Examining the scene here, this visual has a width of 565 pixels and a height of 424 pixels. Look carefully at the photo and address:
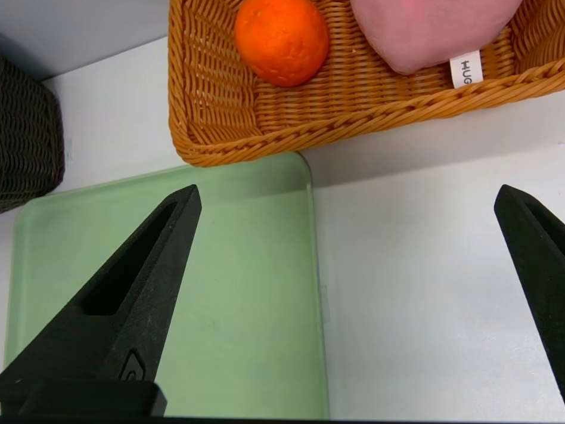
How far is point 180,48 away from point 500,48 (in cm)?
25.5

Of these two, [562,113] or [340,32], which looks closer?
[562,113]

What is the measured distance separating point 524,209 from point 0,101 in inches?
18.92

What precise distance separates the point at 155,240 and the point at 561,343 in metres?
0.10

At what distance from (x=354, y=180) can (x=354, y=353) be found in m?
0.14

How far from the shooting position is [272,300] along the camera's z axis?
1.126 ft

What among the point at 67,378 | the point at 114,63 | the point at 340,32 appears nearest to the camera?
the point at 67,378

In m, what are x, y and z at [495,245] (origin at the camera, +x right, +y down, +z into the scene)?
(0.159, 0.025, 0.276)

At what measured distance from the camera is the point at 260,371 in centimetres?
33.6

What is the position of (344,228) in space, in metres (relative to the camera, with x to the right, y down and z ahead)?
(0.054, 0.014, 0.329)

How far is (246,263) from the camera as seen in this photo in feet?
1.18

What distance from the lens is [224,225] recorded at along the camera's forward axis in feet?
1.24

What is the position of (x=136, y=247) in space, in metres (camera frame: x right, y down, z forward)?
(-0.034, 0.008, 0.093)

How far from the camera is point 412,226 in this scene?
1.000ft

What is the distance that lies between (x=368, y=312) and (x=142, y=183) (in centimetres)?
27.6

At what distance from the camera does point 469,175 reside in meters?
0.29

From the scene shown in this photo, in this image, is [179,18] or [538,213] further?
[179,18]

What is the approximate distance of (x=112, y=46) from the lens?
47.2 cm

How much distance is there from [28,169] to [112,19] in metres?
0.18

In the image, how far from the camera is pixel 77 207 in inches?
18.42

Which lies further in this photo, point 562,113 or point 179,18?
point 179,18

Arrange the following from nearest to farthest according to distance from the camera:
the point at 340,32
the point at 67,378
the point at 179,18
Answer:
the point at 67,378 < the point at 179,18 < the point at 340,32

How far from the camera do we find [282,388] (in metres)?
0.33
